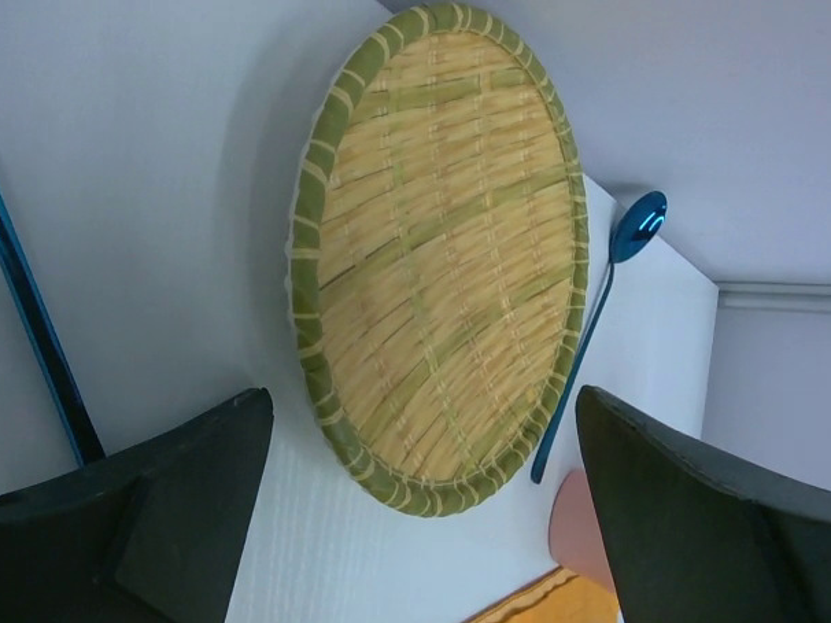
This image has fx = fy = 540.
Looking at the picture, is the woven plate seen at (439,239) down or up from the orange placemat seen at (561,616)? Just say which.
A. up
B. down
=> A.
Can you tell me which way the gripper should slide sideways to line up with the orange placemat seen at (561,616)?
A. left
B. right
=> B.
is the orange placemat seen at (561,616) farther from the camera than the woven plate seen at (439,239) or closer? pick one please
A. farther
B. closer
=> A.
